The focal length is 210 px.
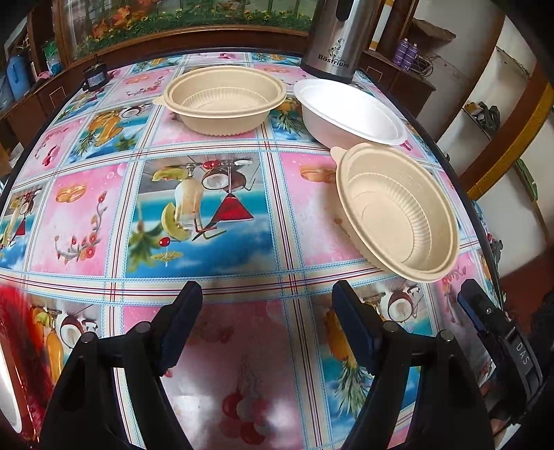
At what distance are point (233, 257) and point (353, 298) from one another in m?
0.097

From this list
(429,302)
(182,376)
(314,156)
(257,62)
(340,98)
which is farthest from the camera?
(257,62)

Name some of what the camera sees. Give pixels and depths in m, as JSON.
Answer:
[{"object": "table", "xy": [208, 215], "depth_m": 0.176}, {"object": "white foam bowl", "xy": [350, 114], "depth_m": 0.258}, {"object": "ribbed beige plastic bowl", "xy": [223, 99], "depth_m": 0.260}]

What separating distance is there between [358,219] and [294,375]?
11.9cm

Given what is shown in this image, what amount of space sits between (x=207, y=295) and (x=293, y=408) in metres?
0.106

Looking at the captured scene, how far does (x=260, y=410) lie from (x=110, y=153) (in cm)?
29.7

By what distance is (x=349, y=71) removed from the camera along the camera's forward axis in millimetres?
344

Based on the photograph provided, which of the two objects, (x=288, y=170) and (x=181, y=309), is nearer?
(x=181, y=309)

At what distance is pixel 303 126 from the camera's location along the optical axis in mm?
256

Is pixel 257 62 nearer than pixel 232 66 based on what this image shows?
No

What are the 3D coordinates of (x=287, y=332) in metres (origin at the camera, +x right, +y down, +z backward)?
(0.015, 0.075, -0.139)

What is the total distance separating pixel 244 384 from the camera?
116mm

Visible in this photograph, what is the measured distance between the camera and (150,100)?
0.258 m

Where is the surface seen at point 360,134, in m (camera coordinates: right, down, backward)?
(0.089, -0.087, -0.173)

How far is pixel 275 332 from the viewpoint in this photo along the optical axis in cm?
13.8

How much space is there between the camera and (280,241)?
0.174 m

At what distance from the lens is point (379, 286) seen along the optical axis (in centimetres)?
16.4

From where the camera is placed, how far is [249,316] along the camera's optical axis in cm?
14.2
